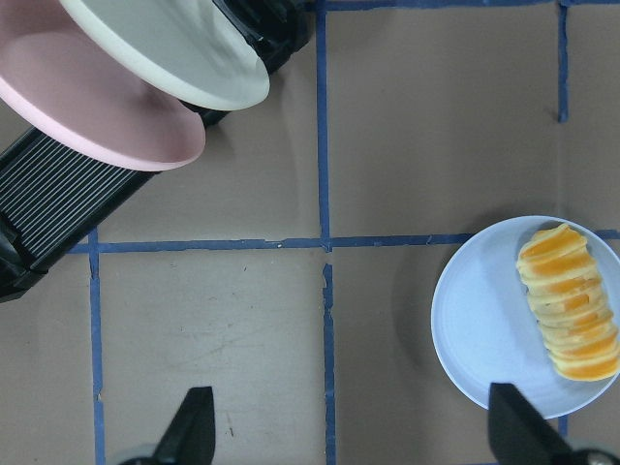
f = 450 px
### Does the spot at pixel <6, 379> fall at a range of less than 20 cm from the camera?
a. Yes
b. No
b

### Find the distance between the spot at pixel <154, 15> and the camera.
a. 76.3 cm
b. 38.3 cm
b

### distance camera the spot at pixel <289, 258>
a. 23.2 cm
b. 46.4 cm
b

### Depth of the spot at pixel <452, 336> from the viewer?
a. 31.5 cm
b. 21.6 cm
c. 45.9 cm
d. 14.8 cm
c

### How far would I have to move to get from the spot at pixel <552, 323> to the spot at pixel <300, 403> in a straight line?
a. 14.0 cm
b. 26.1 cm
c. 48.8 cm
b

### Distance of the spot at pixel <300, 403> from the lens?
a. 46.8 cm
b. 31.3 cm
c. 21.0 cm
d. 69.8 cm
a

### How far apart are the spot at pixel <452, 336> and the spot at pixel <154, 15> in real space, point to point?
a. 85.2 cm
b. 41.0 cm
b

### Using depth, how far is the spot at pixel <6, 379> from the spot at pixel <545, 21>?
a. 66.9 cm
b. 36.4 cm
a

